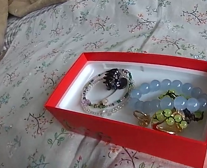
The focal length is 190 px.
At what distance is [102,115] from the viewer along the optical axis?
0.651 feet

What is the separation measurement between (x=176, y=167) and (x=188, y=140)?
5.5 cm

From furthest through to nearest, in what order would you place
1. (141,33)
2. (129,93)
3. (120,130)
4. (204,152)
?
(141,33) > (129,93) > (120,130) > (204,152)

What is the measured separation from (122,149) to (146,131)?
67 millimetres

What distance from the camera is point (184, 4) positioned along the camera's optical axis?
0.36m

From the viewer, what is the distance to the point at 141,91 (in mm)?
195

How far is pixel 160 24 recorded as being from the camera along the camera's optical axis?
36.9 cm

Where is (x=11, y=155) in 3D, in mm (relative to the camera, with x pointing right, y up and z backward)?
(-153, -102, -271)

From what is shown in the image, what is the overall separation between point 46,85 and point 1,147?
136 millimetres

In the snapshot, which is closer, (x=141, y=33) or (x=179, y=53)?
(x=179, y=53)

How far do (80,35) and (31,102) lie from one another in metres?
0.22

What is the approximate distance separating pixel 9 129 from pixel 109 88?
0.659 feet

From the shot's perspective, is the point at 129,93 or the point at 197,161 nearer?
the point at 197,161

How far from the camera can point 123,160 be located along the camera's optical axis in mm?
186

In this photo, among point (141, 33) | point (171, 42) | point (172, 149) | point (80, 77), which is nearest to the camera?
point (172, 149)

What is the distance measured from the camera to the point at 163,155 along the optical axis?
168mm

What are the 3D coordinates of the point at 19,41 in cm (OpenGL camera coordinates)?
(-31.2, 17.8, -66.7)

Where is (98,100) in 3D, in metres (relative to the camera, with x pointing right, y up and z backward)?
(-0.006, -0.018, -0.221)

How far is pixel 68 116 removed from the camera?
0.668 ft

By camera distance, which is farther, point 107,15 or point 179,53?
point 107,15

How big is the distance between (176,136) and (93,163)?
0.370 feet

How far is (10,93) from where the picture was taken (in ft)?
1.29

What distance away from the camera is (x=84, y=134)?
23.3 centimetres
